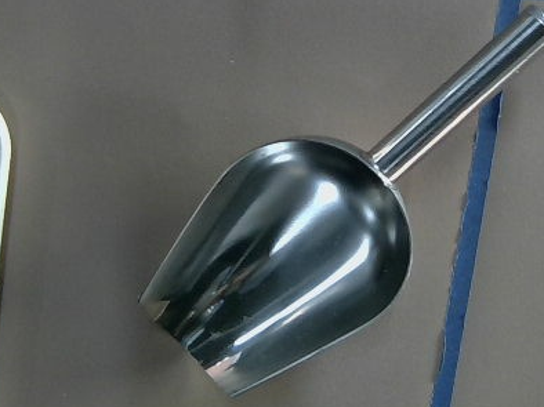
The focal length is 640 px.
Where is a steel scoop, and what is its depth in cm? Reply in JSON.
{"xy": [293, 253], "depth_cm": 30.4}
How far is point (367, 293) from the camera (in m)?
0.304
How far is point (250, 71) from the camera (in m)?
0.329
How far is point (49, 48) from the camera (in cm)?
33.5
